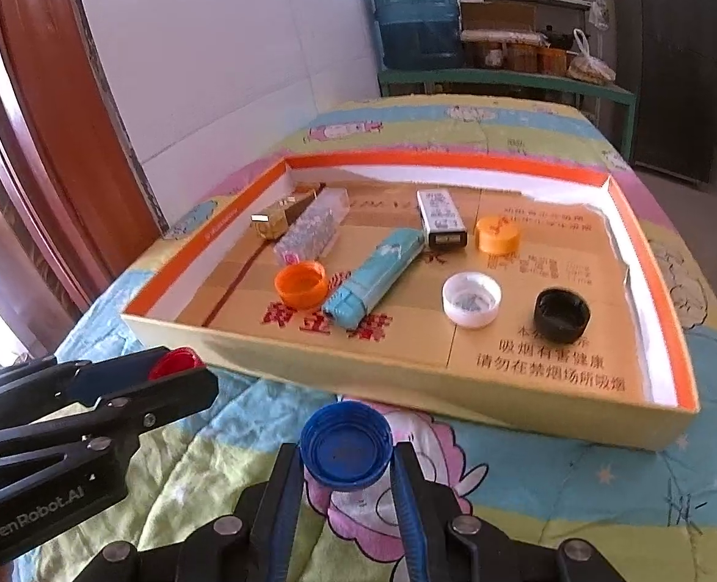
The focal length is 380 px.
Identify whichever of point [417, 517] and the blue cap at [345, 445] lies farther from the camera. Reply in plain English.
From the camera's viewpoint, the farther of point [417, 517] and the blue cap at [345, 445] is the blue cap at [345, 445].
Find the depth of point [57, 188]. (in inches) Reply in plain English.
Measured from the camera, point [57, 188] is 9.9 inches away.
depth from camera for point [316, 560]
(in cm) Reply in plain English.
From where the picture was taken, point [316, 560] is about 11.0 centimeters away.
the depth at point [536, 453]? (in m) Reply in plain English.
From the lens, point [536, 453] is about 0.129 meters away.
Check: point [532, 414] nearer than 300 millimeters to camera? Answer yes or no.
Yes.
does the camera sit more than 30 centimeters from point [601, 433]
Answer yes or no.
No.
